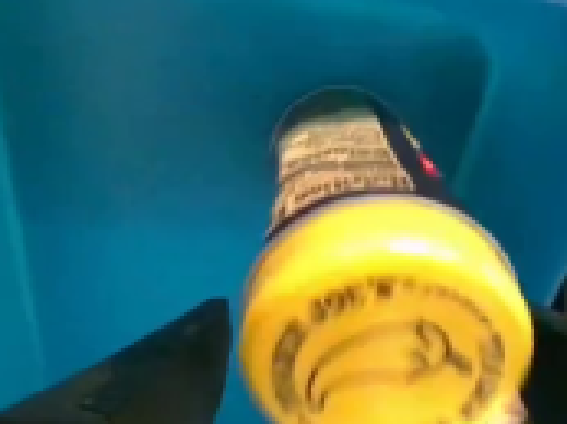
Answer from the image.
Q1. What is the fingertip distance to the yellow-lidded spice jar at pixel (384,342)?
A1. 37 millimetres

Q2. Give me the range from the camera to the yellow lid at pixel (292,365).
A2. 73 millimetres

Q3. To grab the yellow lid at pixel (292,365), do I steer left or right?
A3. Left

